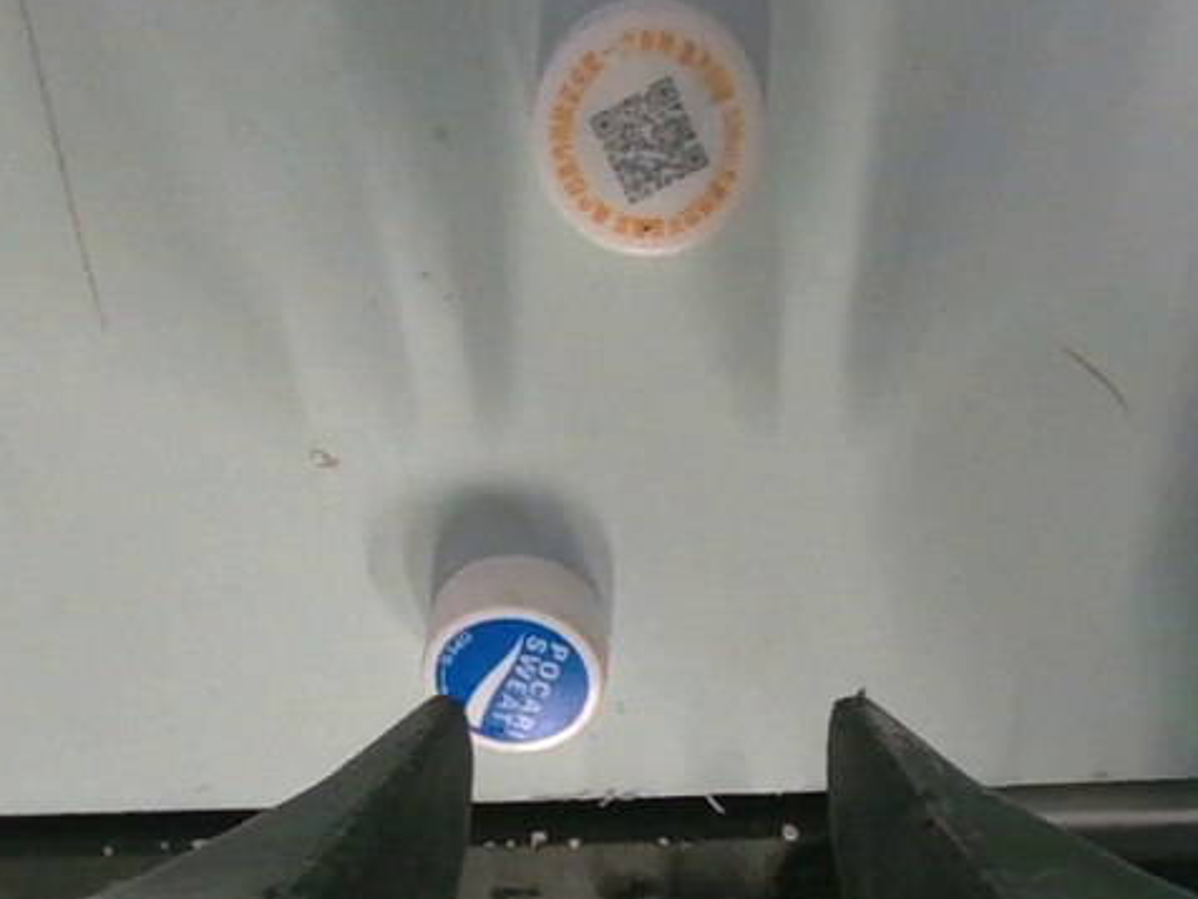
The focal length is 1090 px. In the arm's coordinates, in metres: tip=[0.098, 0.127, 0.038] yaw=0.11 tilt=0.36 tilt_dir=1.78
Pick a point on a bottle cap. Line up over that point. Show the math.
Bottle cap: pixel (648, 109)
Where the gripper would land: (658, 592)
Gap right in the picture ≈ 0.000 m
Gap up in the picture ≈ 0.074 m
Picture right, in the arm's axes = (cos(yaw), sin(yaw)) = (cos(0.11), sin(0.11)) = (0.994, 0.110)
Picture up, in the arm's axes = (-sin(yaw), cos(yaw)) = (-0.110, 0.994)
Move = gap right × picture right + gap up × picture up = 0.000 × (0.994, 0.110) + 0.074 × (-0.110, 0.994) = (-0.008, 0.074) m
Target = tip + move = (0.098, 0.127) + (-0.008, 0.074) = (0.090, 0.201) m
Length of the move = √((-0.008)² + 0.074²) = 0.074 m
Lined up before moving (within 0.02 m)? 0.074 ≥ 0.02, so no
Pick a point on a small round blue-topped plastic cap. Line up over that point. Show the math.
Small round blue-topped plastic cap: pixel (514, 658)
Where the gripper would land: (658, 592)
Gap right in the picture ≈ -0.023 m
Gap up in the picture ≈ -0.004 m
Picture right, in the arm's axes = (cos(yaw), sin(yaw)) = (cos(0.11), sin(0.11)) = (0.994, 0.110)
Picture up, in the arm's axes = (-sin(yaw), cos(yaw)) = (-0.110, 0.994)
Move = gap right × picture right + gap up × picture up = -0.023 × (0.994, 0.110) + (-0.004) × (-0.110, 0.994) = (-0.022, -0.007) m
Target = tip + move = (0.098, 0.127) + (-0.022, -0.007) = (0.076, 0.120) m
Length of the move = √((-0.022)² + (-0.007)²) = 0.023 m
Lined up before moving (within 0.02 m)? 0.023 ≥ 0.02, so no
